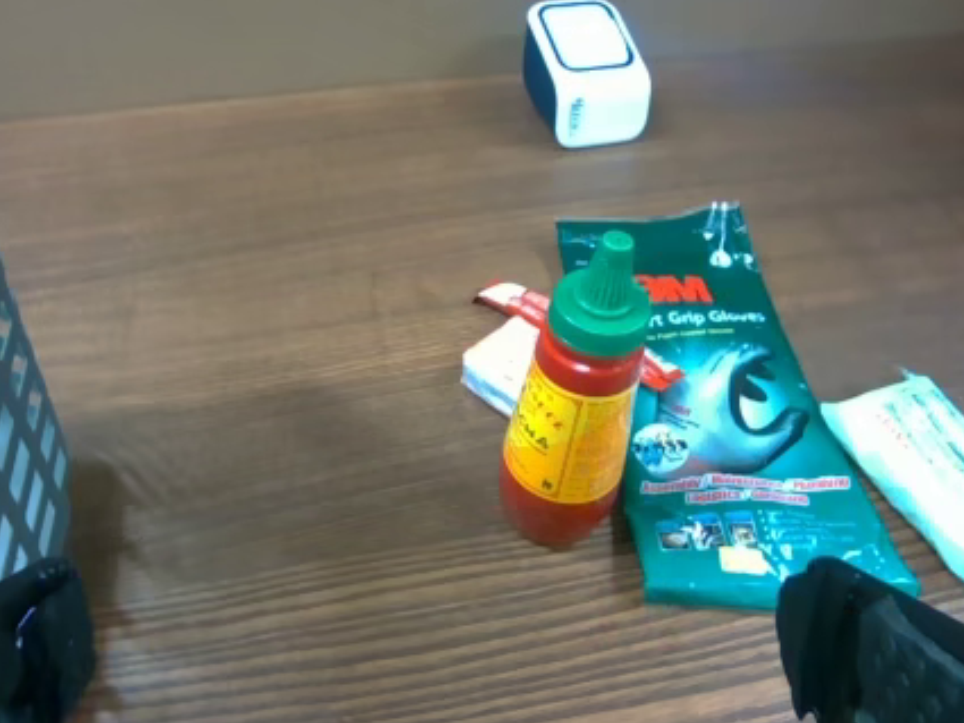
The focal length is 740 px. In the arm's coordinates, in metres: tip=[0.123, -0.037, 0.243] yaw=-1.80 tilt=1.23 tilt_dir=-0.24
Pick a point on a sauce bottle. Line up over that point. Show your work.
Sauce bottle: pixel (568, 436)
Spot straight below the gripper: below the picture
Offset right in the picture ≈ 0.057 m
Offset up in the picture ≈ 0.152 m
Picture right, in the arm's axes = (cos(yaw), sin(yaw)) = (cos(-1.80), sin(-1.80)) = (-0.227, -0.974)
Picture up, in the arm's axes = (-sin(yaw), cos(yaw)) = (0.974, -0.227)
Move = offset right · picture right + offset up · picture up = 0.057 · (-0.227, -0.974) + 0.152 · (0.974, -0.227) = (0.135, -0.090) m
New position = tip + move = (0.123, -0.037) + (0.135, -0.090) = (0.258, -0.127) m
Distance to move = √(0.135² + (-0.090)²) = 0.162 m
Lined up before the move (within 0.02 m)? 0.162 ≥ 0.02, so no
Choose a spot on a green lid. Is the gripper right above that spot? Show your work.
Green lid: pixel (597, 302)
Spot straight below the gripper: below the picture
Offset right in the picture ≈ 0.061 m
Offset up in the picture ≈ 0.167 m
Picture right, in the arm's axes = (cos(yaw), sin(yaw)) = (cos(-1.80), sin(-1.80)) = (-0.227, -0.974)
Picture up, in the arm's axes = (-sin(yaw), cos(yaw)) = (0.974, -0.227)
Move = offset right · picture right + offset up · picture up = 0.061 · (-0.227, -0.974) + 0.167 · (0.974, -0.227) = (0.149, -0.097) m
New position = tip + move = (0.123, -0.037) + (0.149, -0.097) = (0.272, -0.134) m
Distance to move = √(0.149² + (-0.097)²) = 0.178 m
Lined up (within 0.02 m)? 0.178 ≥ 0.02, so no
